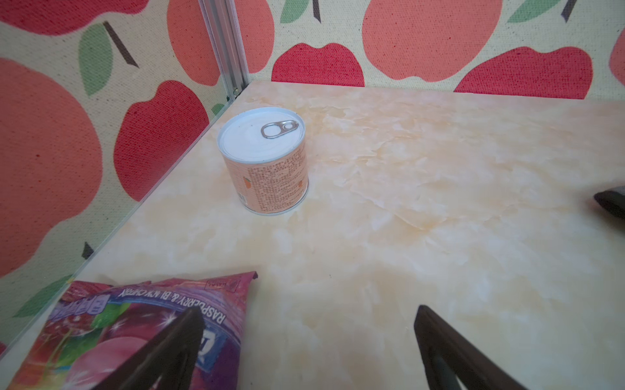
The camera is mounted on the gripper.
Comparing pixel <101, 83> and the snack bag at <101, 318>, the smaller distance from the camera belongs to the snack bag at <101, 318>.
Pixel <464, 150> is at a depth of 25.4 centimeters.
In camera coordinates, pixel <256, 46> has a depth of 40.0 centimeters.
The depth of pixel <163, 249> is 18.6 centimeters.
